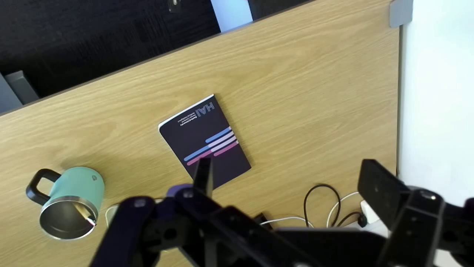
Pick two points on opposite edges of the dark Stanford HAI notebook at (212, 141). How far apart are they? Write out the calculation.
Physical size: about 13.3 cm
Opposite edges: (179, 160), (232, 131)
Size in pixels = sqrt((232 - 179)^2 + (160 - 131)^2) = 60 px
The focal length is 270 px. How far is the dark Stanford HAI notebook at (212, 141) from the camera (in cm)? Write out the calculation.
Depth = focal length * physical size / size in pixels = 270 * 13.3 / 60 = 59.9 cm
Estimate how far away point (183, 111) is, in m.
0.548
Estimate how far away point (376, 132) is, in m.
0.734
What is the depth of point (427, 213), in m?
0.097
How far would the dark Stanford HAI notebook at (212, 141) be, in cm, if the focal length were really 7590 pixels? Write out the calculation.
Depth = focal length * physical size / size in pixels = 7590 * 13.3 / 60 = 1682.5 cm
